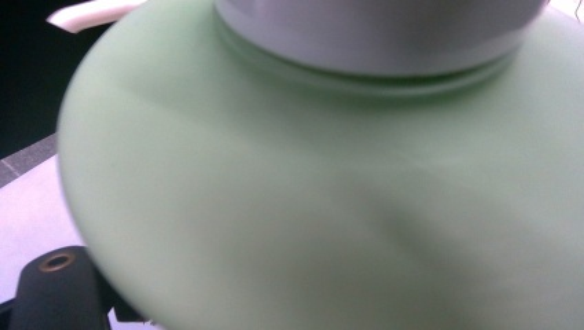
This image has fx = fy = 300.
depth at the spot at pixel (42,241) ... 31.5 cm
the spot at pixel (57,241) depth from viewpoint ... 31.4 cm
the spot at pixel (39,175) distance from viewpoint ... 37.0 cm
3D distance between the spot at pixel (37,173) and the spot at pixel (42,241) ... 10.6 cm
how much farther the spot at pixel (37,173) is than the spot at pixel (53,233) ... 5.2 cm
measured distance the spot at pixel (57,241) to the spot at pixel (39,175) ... 11.0 cm
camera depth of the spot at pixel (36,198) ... 34.9 cm
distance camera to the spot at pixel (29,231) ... 32.1 cm
